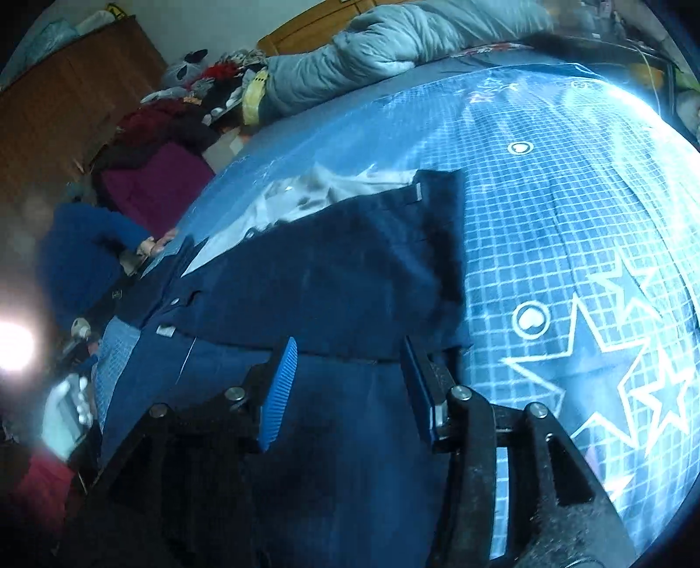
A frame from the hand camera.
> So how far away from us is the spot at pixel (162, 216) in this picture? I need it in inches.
Approximately 43.6 inches.
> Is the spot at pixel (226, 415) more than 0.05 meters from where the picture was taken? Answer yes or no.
Yes.
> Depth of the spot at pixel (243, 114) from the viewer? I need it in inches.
Approximately 52.9 inches.
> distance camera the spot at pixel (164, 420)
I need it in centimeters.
Approximately 6.2 centimeters.
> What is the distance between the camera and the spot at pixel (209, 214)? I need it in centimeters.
Approximately 83.2 centimeters.
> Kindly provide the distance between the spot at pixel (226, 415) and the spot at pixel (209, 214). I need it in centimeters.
Approximately 92.1 centimeters.
